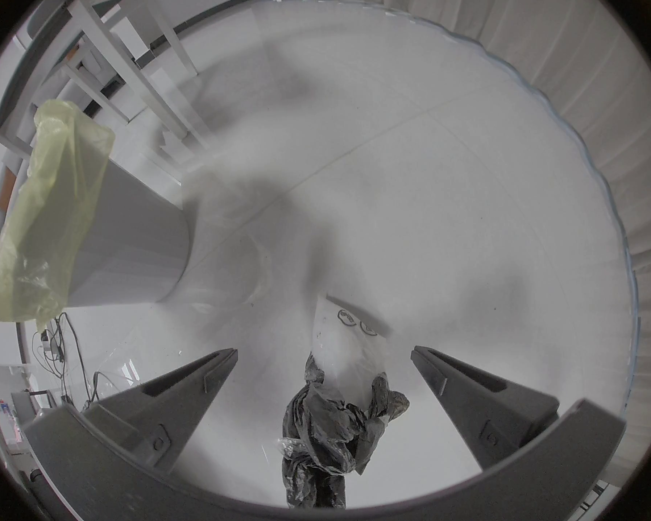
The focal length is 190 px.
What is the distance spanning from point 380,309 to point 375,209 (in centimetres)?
13.1

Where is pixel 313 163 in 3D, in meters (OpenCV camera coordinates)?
(-0.017, -0.144, 0.260)

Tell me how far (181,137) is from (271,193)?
29.2 cm

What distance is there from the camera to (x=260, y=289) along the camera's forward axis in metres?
0.241

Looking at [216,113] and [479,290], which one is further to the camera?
[216,113]

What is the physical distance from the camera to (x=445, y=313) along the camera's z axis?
21.9 centimetres

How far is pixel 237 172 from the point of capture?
10.61 inches

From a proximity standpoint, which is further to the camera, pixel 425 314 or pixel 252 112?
pixel 252 112

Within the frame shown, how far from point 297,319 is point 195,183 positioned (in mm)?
298

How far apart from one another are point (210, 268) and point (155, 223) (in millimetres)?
100

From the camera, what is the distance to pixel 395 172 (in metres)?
0.249

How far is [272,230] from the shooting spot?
0.251 m

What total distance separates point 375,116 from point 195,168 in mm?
340

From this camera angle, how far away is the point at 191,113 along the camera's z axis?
308 mm

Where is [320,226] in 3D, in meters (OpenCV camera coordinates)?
(-0.006, -0.045, 0.246)

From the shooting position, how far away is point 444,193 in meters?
0.240

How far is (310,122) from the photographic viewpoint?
0.893ft

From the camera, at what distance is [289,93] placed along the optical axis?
0.942ft

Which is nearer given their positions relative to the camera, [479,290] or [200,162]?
[479,290]

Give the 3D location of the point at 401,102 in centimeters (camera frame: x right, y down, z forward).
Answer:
(14.2, -28.9, 26.7)

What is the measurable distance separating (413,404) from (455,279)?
0.595ft
